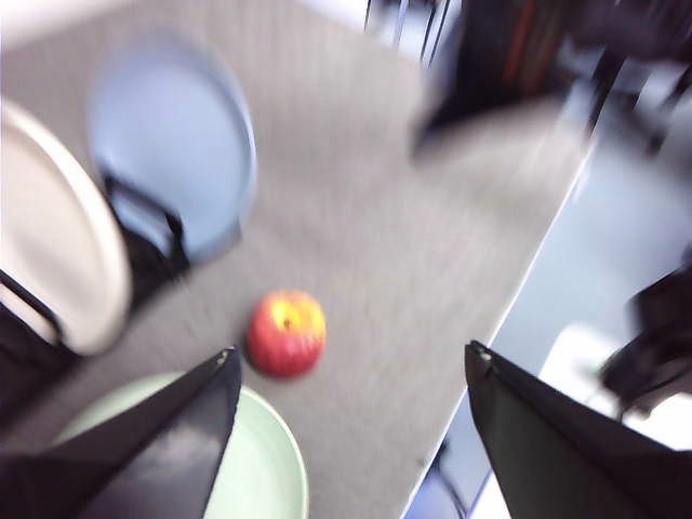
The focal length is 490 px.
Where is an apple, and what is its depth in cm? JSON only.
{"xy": [288, 333], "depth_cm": 42.7}
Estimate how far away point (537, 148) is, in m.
0.757
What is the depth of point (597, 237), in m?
1.755
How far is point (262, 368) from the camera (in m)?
0.448
